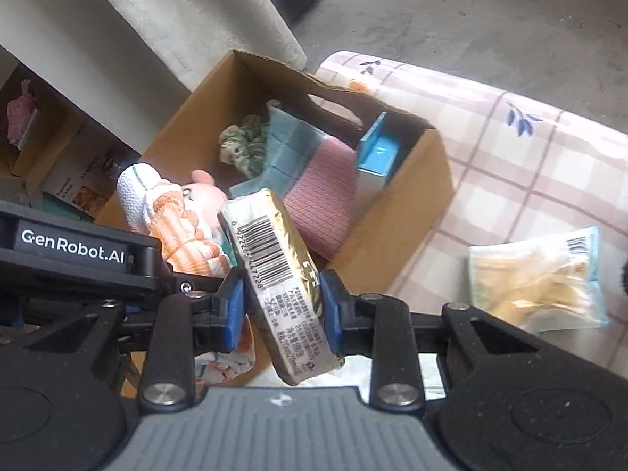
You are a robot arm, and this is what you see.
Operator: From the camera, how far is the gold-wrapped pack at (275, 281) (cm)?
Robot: 12.1 cm
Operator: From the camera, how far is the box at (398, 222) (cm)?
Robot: 34.3 cm
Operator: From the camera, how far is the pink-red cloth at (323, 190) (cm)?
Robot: 45.0 cm
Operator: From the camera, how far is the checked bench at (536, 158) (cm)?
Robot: 38.9 cm
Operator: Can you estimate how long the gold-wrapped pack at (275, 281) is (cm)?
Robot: 6.2 cm
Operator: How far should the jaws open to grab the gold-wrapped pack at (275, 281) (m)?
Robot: 0.022 m
